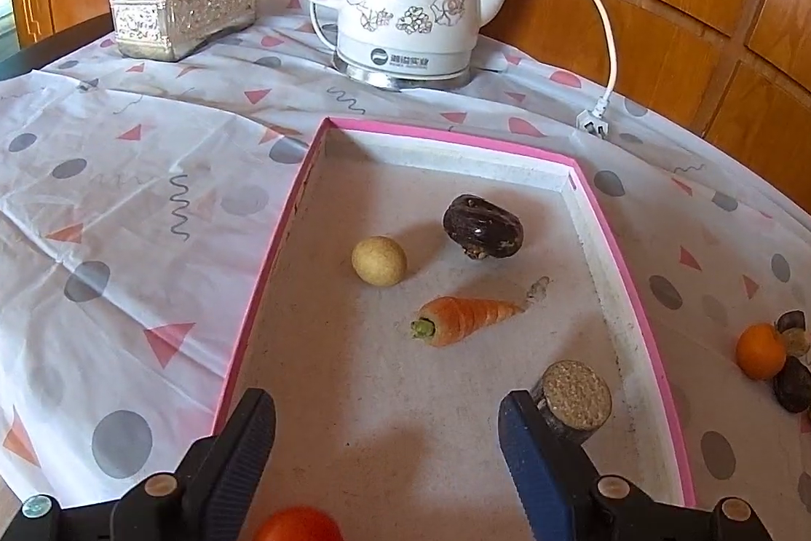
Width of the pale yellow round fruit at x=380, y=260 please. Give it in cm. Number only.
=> 2.8
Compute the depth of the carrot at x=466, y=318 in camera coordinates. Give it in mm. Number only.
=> 200
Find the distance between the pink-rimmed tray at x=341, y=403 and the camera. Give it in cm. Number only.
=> 18.3
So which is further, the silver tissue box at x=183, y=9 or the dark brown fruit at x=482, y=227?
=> silver tissue box
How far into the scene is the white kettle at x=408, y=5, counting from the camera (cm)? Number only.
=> 35.3
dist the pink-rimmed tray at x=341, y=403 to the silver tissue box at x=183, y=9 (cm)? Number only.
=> 47.2
